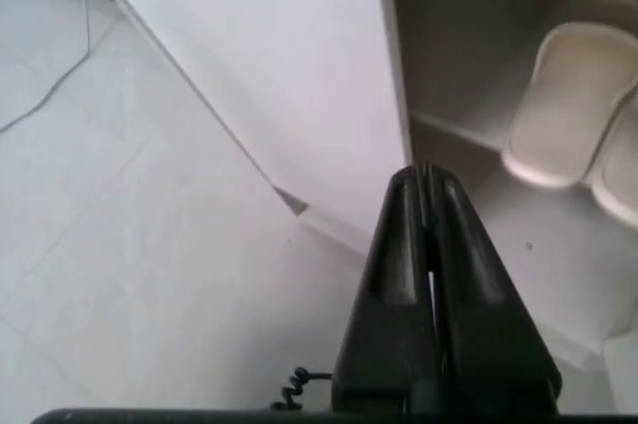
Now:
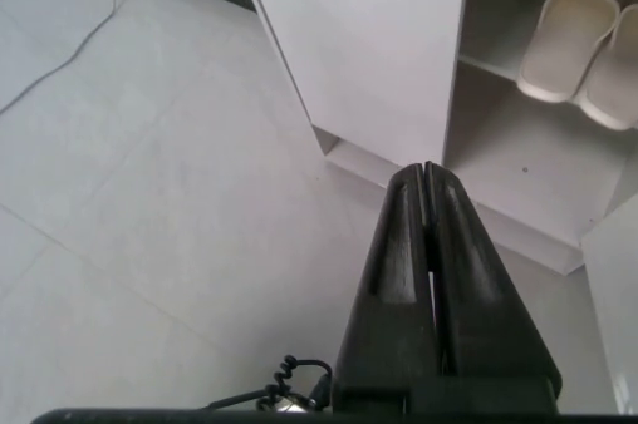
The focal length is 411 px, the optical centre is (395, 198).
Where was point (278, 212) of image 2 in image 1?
[239, 286]
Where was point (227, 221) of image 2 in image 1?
[181, 295]
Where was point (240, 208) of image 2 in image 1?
[197, 280]
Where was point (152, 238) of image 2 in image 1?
[97, 315]
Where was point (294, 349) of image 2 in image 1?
out of view
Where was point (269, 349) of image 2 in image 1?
out of view
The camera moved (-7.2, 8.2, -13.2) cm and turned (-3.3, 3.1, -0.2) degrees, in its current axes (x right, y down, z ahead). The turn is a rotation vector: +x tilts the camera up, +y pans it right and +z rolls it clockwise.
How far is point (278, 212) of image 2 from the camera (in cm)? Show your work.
In image 1: (239, 286)
Lens distortion: small
With the camera's turn undone = (239, 286) rotated by (3.3, -3.1, 0.2) degrees = (215, 263)
Shift in x = 215 - 278 = -63 px
Pixels from centre = 215 - 395 = -180 px
Depth = (focal length · move right - pixels from centre · move ahead) / shift = (411 · (-7.2) - (-180) · (-13.2)) / (-63) = (-2959.2 - 2376) / (-63) = -5335.2 / (-63) = 84.7 cm
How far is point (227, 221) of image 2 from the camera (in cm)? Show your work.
In image 1: (181, 295)
Lens distortion: small
With the camera's turn undone = (181, 295) rotated by (3.3, -3.1, 0.2) degrees = (154, 272)
Shift in x = 154 - 227 = -73 px
Pixels from centre = 154 - 395 = -241 px
Depth = (focal length · move right - pixels from centre · move ahead) / shift = (411 · (-7.2) - (-241) · (-13.2)) / (-73) = (-2959.2 - 3181.2) / (-73) = -6140.4 / (-73) = 84.1 cm
